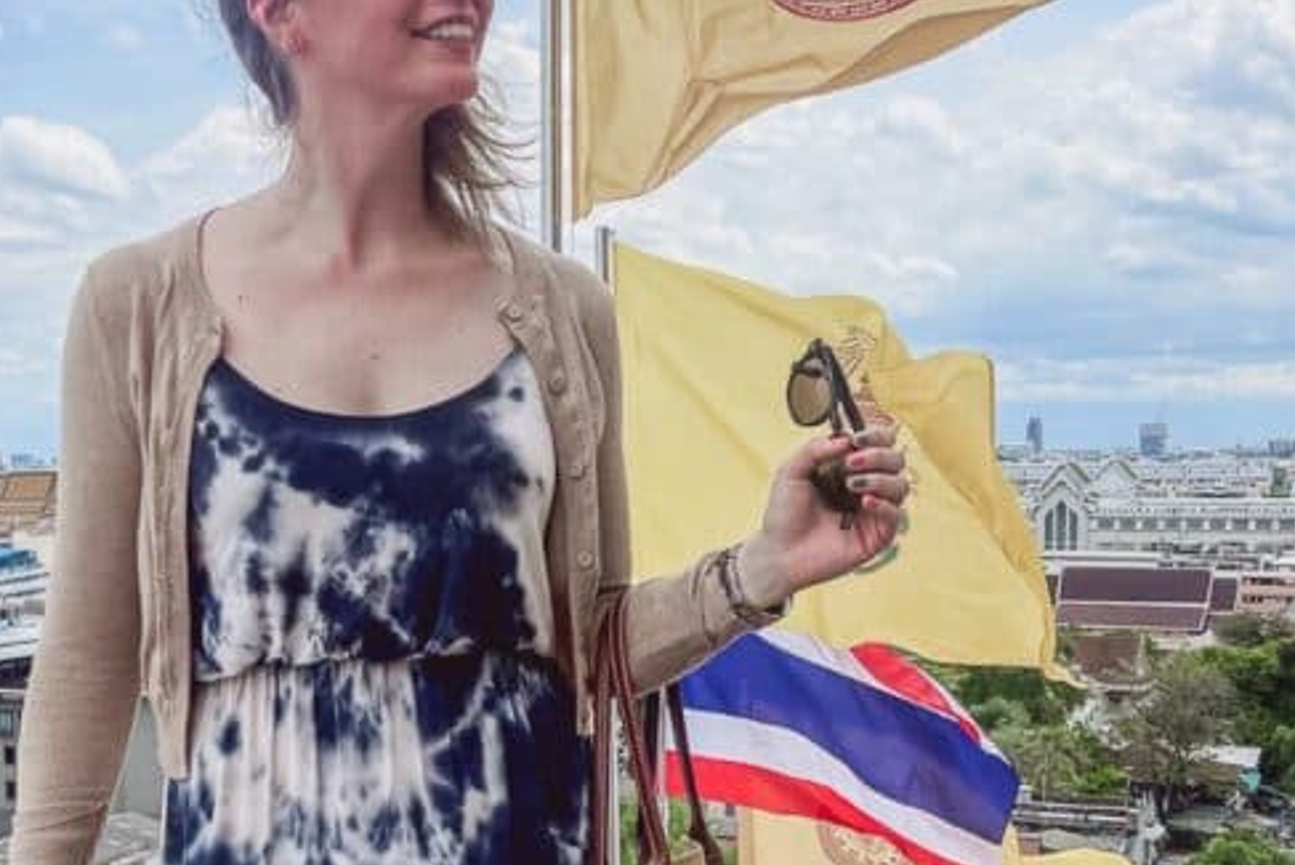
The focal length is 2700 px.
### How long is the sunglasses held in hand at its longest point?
0.5 feet

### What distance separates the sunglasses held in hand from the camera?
6.6 feet

